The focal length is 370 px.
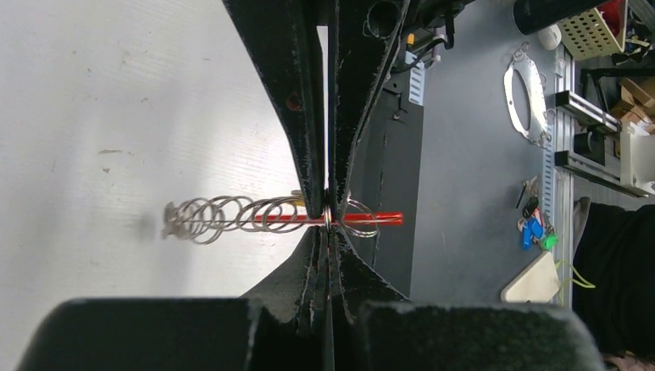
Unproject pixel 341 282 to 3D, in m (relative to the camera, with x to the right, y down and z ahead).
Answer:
(0.003, 0.023, 0.087)

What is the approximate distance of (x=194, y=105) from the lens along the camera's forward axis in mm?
356

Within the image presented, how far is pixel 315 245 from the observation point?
11.8 cm

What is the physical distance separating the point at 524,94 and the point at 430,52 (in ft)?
0.842

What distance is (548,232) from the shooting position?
688 millimetres

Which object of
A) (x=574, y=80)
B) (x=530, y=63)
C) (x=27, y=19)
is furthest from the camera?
(x=574, y=80)

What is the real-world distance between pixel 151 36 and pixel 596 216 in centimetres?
111.9

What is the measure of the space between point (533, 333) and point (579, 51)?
3.174 ft

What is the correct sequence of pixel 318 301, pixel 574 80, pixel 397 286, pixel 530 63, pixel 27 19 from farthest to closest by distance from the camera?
pixel 574 80
pixel 530 63
pixel 397 286
pixel 27 19
pixel 318 301

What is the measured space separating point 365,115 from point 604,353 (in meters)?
1.036

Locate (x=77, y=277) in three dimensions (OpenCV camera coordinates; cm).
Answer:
(-20.2, 7.4, 29.5)

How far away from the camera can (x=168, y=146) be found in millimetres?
340

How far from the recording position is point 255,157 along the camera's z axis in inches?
15.12

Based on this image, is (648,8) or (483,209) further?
(648,8)

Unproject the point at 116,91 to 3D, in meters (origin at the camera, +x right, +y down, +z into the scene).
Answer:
(-0.184, -0.082, 0.322)

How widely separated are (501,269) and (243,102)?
0.490 m

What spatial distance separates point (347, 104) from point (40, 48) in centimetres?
31.3

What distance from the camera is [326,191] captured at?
0.464 ft

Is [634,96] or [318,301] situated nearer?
[318,301]

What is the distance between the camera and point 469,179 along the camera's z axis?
0.572 meters

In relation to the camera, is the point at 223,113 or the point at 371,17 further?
the point at 223,113

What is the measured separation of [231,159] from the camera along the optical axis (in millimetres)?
371

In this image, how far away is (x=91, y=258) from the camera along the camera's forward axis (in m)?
0.301
